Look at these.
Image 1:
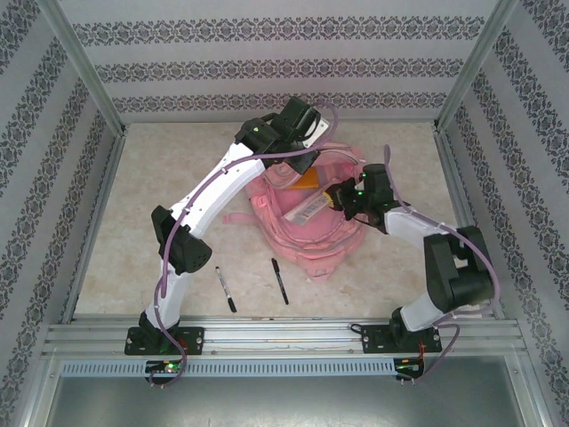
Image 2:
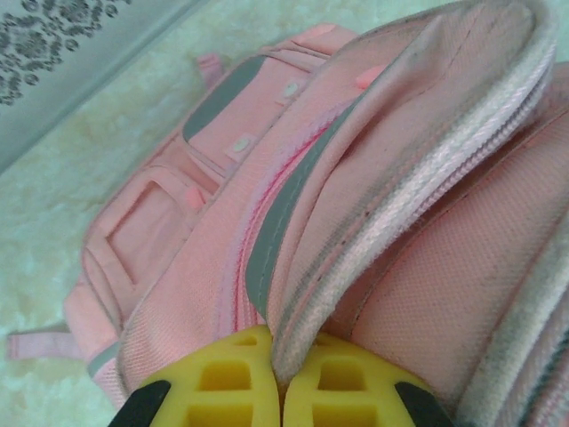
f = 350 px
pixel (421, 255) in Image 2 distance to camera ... 8 centimetres
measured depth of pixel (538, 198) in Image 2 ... 7 centimetres
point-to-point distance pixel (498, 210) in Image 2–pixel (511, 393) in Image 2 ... 3 centimetres
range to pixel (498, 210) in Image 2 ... 7 centimetres
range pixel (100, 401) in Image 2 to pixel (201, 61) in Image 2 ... 39 centimetres
